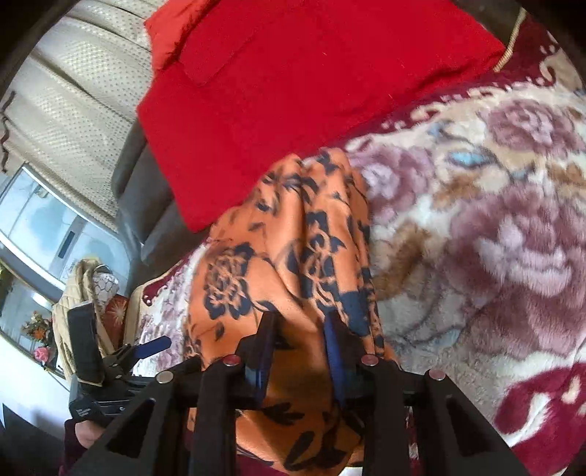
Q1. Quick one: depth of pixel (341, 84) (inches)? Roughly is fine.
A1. Roughly 12in.

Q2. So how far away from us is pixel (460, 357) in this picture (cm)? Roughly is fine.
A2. Roughly 10cm.

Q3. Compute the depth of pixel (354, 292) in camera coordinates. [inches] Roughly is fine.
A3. Roughly 5in.

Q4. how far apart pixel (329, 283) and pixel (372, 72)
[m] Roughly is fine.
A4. Roughly 0.39m.

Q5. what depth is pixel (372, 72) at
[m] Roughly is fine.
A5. Roughly 0.28m.

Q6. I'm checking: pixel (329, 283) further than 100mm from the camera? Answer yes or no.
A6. Yes.

